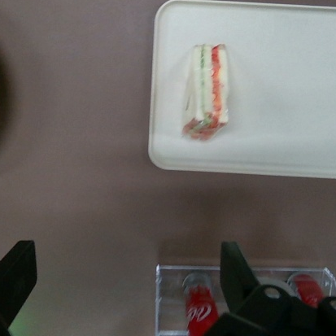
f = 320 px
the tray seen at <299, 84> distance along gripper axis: 35.5 cm
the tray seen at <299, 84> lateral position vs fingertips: right by 24.6 cm
